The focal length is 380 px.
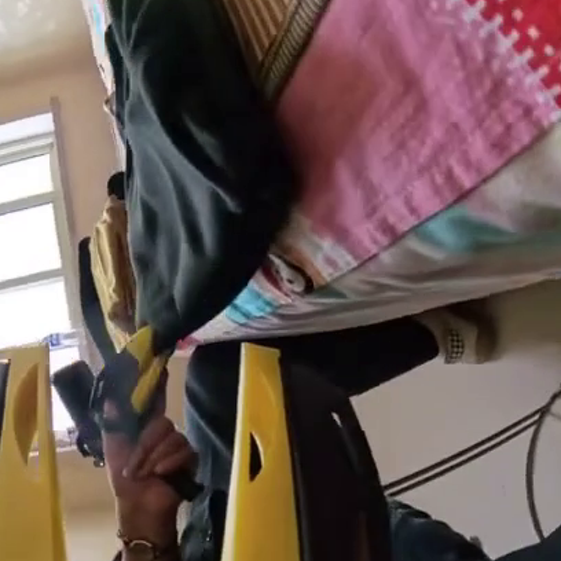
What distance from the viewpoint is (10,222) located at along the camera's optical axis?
1806 mm

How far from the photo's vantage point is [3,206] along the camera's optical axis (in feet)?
5.912

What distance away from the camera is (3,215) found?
1796 millimetres

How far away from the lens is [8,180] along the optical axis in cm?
187.5

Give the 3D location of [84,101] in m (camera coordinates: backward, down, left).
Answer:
(-1.865, -1.048, 0.987)

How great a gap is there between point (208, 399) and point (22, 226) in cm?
188.1

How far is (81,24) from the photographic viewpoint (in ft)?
5.311

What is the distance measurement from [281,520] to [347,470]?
0.020 meters

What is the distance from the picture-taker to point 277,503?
0.225ft

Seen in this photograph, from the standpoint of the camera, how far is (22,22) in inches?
56.33

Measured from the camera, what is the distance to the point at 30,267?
1783 millimetres

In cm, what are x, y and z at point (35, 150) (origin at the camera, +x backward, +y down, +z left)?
(-192.2, -84.3, 136.2)

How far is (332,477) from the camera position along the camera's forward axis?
77 millimetres

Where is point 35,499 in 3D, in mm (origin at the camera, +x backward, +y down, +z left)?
(-53, 41, 44)
